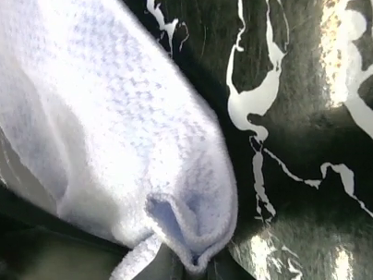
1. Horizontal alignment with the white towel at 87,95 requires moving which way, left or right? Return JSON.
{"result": "left"}
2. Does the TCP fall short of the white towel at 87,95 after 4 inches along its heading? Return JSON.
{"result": false}
